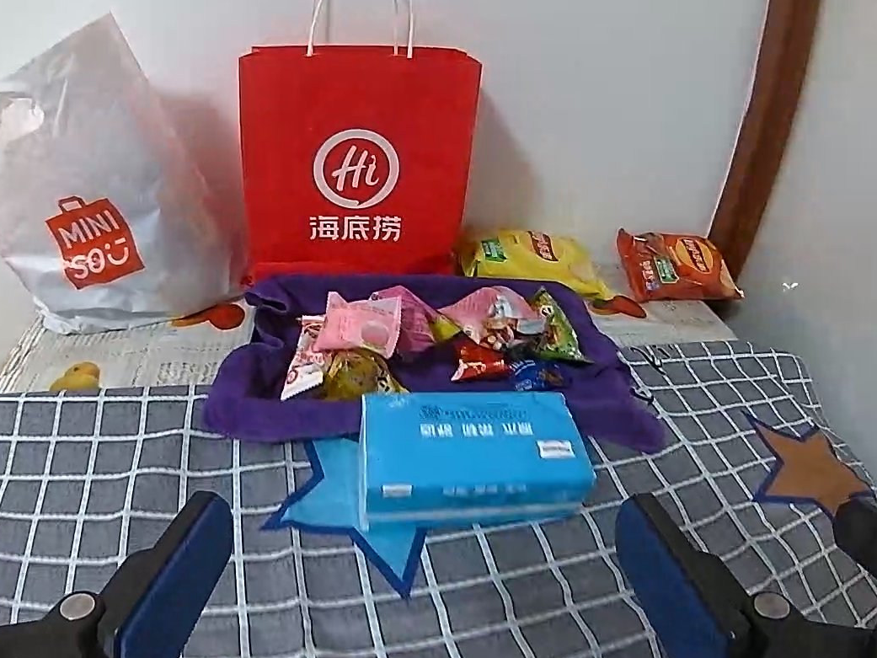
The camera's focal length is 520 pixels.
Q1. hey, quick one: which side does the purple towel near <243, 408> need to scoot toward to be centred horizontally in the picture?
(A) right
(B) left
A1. (A)

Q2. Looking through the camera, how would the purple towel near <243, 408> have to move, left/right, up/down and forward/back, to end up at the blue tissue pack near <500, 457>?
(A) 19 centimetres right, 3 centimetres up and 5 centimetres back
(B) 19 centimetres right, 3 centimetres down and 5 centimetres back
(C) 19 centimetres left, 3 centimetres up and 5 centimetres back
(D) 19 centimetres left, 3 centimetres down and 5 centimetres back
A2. (B)

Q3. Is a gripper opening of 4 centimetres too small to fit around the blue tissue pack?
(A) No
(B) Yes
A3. (B)

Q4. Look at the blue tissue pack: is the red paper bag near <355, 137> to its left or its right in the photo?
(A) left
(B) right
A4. (A)

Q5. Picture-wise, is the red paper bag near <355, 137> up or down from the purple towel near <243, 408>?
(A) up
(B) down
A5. (A)

